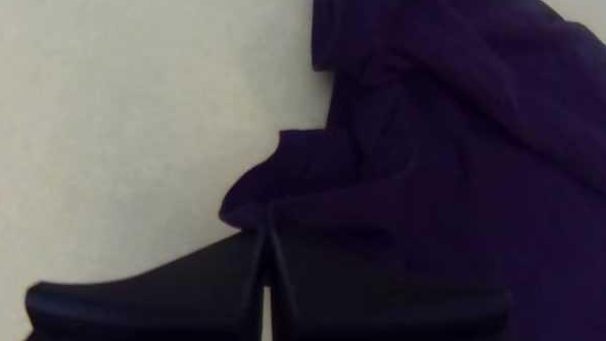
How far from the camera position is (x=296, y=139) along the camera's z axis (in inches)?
6.23

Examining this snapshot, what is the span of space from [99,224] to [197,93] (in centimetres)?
8.6

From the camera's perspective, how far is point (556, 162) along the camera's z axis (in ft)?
0.595

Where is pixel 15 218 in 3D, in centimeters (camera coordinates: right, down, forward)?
(-16.1, 3.2, 15.1)

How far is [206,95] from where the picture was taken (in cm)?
17.3

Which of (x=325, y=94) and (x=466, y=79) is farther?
(x=325, y=94)

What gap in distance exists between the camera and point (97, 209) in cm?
16.0

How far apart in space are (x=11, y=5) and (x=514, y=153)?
1.089 feet

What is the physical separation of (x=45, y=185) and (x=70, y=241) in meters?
0.034

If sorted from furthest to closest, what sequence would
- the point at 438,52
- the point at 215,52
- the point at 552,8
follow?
the point at 552,8 → the point at 215,52 → the point at 438,52

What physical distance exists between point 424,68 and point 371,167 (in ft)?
0.179

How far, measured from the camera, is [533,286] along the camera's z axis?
0.188 metres

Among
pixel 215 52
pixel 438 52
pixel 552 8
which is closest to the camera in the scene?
pixel 438 52

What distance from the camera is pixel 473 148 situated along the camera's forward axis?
171mm

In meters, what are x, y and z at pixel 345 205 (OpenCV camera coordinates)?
(0.019, 0.015, 0.151)

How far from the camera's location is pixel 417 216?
16.5cm

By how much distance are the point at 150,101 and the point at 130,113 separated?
0.042ft

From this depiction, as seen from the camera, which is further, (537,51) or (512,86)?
(537,51)

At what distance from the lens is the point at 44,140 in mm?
157

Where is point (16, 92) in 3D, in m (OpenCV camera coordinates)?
(-0.169, -0.044, 0.155)

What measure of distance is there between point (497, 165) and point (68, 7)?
10.55 inches

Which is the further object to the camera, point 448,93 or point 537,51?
point 537,51

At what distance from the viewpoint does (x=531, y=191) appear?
0.181 meters
